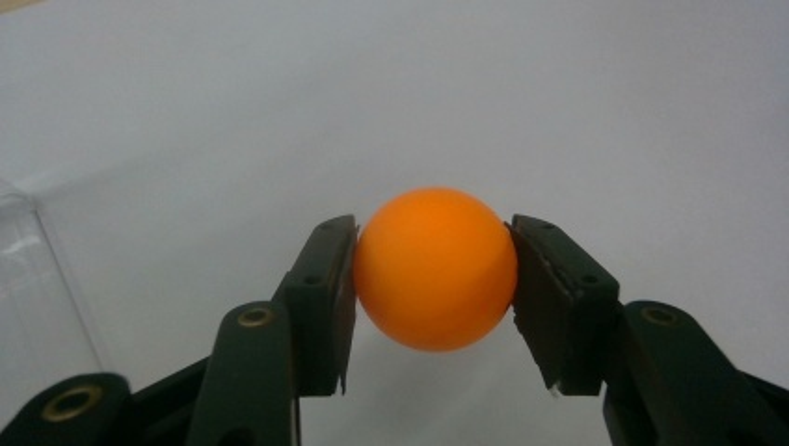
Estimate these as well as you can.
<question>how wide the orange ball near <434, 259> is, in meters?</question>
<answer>0.03 meters</answer>
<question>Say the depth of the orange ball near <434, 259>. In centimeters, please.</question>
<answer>8 centimeters</answer>
